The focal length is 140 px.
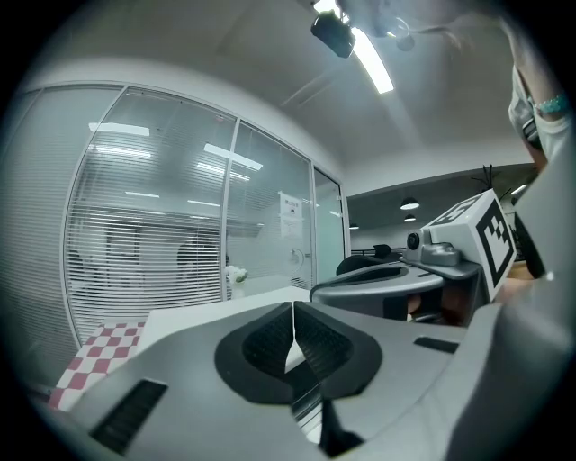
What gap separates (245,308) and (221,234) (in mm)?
725

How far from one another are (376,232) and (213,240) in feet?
16.696

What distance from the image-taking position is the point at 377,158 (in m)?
2.070

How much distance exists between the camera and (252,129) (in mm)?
1138

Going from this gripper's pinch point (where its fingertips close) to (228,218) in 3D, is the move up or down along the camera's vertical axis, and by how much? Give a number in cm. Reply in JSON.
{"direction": "up", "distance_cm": 14.6}

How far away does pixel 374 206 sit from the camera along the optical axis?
3990 millimetres

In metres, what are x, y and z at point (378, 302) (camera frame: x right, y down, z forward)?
(0.058, 0.047, 0.073)

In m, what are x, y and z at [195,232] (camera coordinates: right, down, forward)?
(-0.606, 0.011, 0.783)

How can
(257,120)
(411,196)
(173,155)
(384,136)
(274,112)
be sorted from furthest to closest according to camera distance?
(411,196) → (384,136) → (274,112) → (257,120) → (173,155)

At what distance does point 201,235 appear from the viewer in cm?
80.5

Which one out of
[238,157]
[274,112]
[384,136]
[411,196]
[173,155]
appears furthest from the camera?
[411,196]

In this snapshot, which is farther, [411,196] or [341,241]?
[411,196]

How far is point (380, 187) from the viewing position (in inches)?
79.73

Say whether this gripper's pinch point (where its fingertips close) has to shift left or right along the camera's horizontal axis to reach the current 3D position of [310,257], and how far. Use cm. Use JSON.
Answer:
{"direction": "right", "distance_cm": 23.6}

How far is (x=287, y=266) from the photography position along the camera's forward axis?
128.9 cm

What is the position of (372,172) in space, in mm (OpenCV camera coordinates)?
(1510, -1067, 2130)

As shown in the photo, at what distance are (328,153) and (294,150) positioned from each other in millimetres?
962

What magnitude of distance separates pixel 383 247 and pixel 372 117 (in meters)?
2.331

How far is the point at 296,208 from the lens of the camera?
1454 mm

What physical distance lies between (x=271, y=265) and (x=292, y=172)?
1.031 meters

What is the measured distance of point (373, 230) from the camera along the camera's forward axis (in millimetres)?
4447

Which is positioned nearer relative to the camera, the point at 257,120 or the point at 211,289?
the point at 211,289

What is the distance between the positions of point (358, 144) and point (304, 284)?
2805 mm

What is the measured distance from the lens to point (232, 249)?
93.7cm

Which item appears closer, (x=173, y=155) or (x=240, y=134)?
(x=173, y=155)

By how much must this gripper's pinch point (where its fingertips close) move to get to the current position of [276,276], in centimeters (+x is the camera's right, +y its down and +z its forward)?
(-11.9, 36.3, 108.1)

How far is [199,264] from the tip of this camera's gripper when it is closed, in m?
0.904
